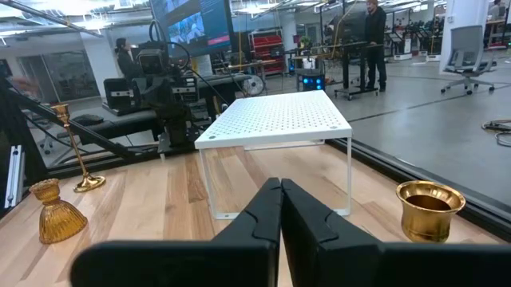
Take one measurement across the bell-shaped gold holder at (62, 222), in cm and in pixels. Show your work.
Physical span ≈ 10.2 cm
Edges: (53, 178), (65, 239)
Apparent span = √((65 − 53)² + (239 − 178)²) = 62 px
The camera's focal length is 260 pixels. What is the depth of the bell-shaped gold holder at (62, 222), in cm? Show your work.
Depth = focal length × physical span ÷ apparent span = 260 × 10.2 ÷ 62 = 42.8 cm
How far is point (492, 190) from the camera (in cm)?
180.6
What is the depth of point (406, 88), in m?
5.068
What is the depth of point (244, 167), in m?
0.595
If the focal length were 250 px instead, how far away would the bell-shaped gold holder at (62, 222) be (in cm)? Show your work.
Depth = focal length × physical span ÷ apparent span = 250 × 10.2 ÷ 62 = 41.1 cm
